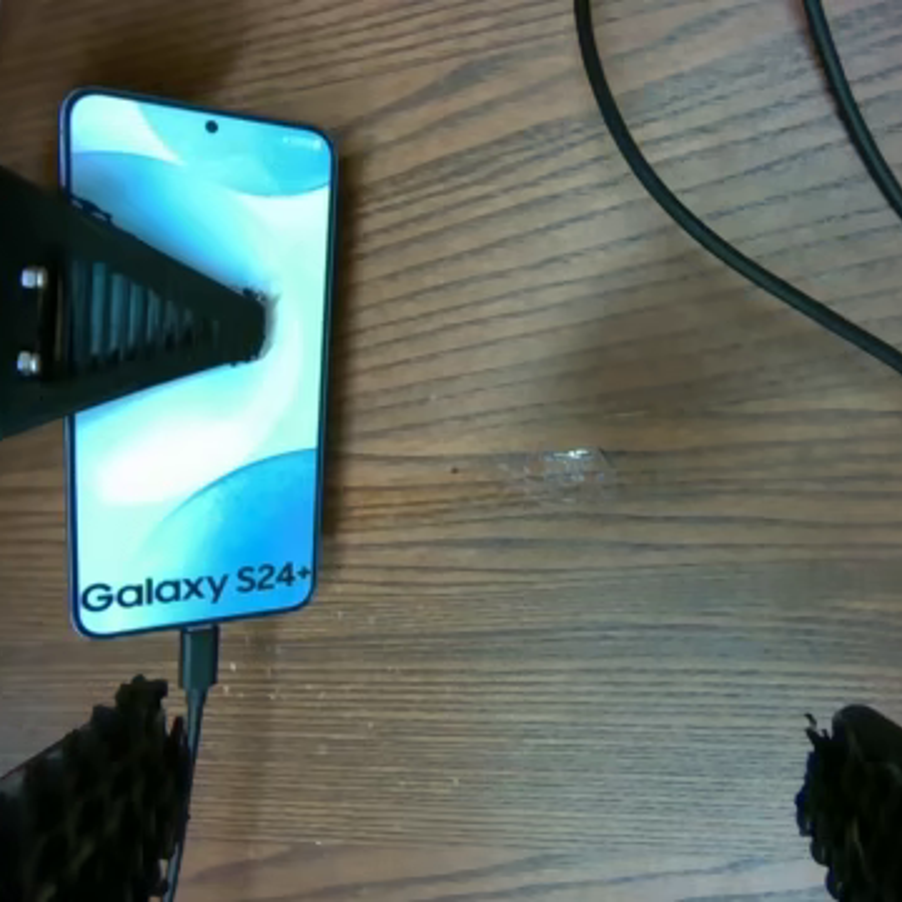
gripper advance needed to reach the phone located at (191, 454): 14.2 cm.
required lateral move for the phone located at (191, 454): Left.
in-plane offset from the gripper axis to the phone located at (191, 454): Left: 9.6 cm, then down: 2.9 cm.
